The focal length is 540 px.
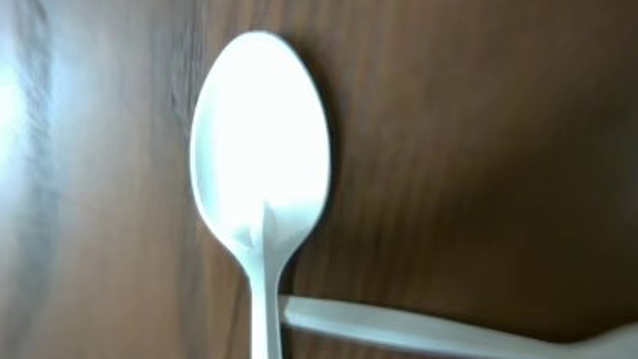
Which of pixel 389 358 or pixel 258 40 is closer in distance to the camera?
pixel 258 40

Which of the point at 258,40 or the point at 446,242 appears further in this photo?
the point at 446,242

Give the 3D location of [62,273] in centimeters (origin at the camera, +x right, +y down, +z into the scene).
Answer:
(-7.5, 2.7, 15.3)

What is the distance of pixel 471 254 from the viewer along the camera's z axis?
167mm

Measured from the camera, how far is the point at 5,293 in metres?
0.15

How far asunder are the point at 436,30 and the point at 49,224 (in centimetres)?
12.0

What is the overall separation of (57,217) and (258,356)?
0.07 meters

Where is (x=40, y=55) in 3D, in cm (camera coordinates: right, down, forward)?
(-7.3, -3.2, 14.0)

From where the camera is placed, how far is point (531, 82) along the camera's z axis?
0.16 m

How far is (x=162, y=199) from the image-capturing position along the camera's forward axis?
152 mm

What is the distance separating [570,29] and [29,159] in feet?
0.50

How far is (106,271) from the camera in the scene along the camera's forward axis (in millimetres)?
154

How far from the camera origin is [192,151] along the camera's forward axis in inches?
5.79

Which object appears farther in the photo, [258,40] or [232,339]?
[232,339]

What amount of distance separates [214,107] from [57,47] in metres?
0.04

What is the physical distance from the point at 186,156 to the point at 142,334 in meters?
0.06

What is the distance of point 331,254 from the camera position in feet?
0.53

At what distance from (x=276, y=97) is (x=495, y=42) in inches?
2.42

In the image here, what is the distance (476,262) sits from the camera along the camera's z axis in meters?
0.17

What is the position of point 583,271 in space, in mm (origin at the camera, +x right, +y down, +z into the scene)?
(83, 29, 174)

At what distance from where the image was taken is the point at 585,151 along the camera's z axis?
0.540 feet
